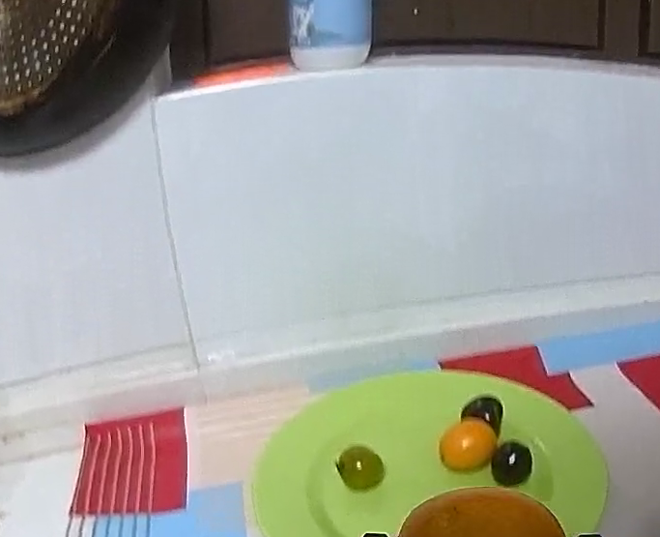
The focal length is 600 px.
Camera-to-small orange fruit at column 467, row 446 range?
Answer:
Looks like 0.344 m.
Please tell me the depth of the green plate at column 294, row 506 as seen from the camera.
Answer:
0.332 m.
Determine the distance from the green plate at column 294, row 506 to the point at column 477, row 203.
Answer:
I'd say 0.258 m.
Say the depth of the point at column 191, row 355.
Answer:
I'd say 0.455 m.
